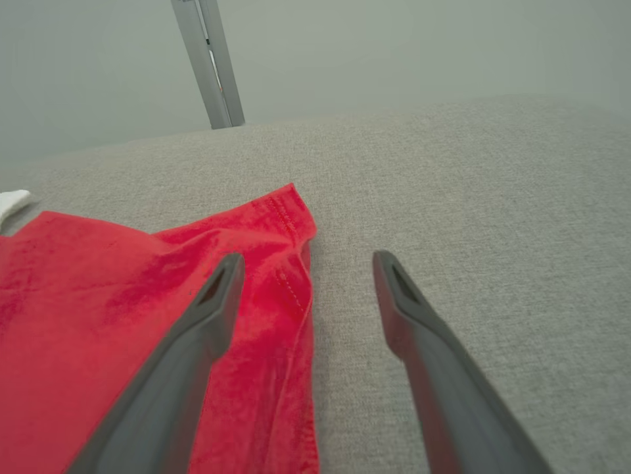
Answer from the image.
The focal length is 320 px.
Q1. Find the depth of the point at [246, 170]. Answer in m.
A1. 0.273 meters

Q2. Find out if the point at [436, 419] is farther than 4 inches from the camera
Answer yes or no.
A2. no

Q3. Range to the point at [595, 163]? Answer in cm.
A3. 24.8 centimeters

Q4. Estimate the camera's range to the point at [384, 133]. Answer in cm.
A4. 30.7 centimeters

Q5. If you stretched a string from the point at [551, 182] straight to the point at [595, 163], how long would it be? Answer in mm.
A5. 51 millimeters

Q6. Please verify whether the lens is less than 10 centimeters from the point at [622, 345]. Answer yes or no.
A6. no

